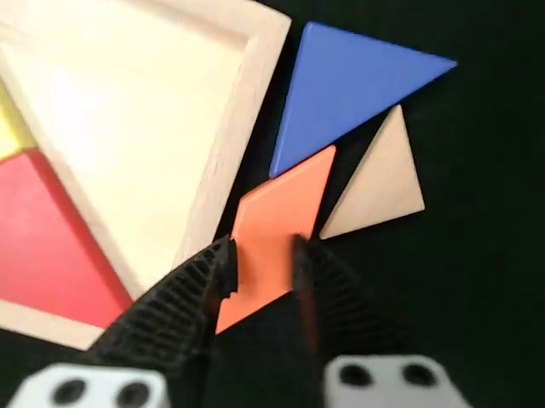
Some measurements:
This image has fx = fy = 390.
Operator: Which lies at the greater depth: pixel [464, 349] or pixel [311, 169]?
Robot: Pixel [464, 349]
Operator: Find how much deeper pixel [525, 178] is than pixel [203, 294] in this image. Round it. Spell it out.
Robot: Four centimetres
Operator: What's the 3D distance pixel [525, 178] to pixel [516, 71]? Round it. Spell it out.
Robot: Four centimetres
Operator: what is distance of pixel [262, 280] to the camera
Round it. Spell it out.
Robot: Thirteen centimetres
